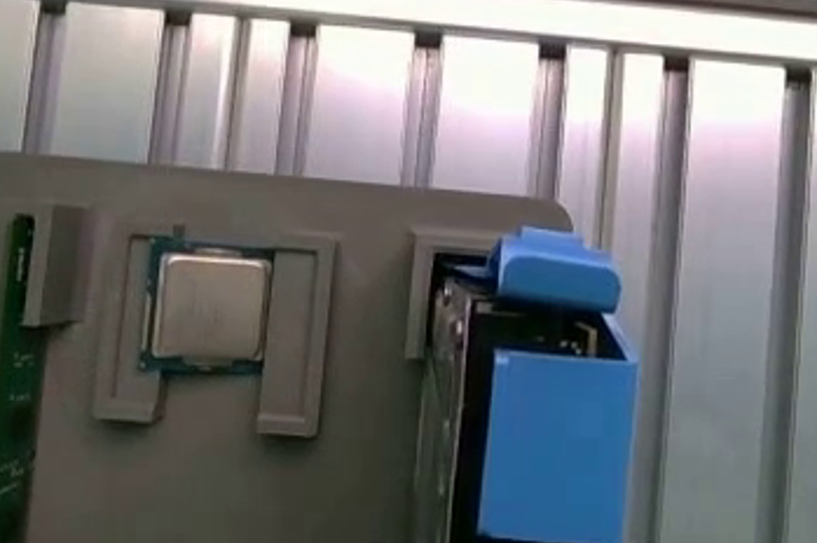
Q1. Suppose the picture is rotated 270 degrees clockwise. Is the disk then in the bottom or top half?
A1. top

Q2. In a Ken Burns effect going from the chip seen at (x=209, y=307) to the disk, does the view drift left or right?
A2. right

Q3. When rendering a z-buffer whose values increase with distance from the camera, which has the smaller value, the disk or the chip seen at (x=209, y=307)?
A3. the disk

Q4. Which image half, left or right, should the arm drop a lid in so it is on the other side from the chip seen at (x=209, y=307)?
A4. right

